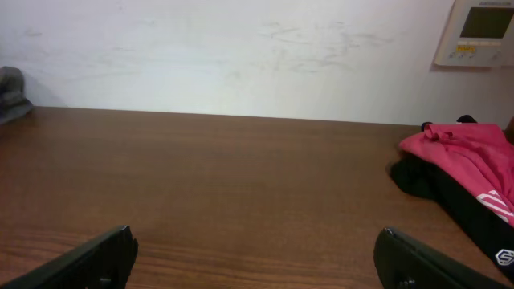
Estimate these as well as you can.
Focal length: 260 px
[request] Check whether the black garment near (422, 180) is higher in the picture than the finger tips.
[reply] Yes.
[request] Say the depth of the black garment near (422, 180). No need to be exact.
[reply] Its depth is about 0.40m.
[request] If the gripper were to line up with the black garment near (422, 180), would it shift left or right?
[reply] Going by the photo, right.
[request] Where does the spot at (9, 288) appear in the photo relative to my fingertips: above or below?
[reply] In the photo, the spot at (9, 288) is below the fingertips.
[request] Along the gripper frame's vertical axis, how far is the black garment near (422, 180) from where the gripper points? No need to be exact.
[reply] It's 0.15m down in the gripper's frame.
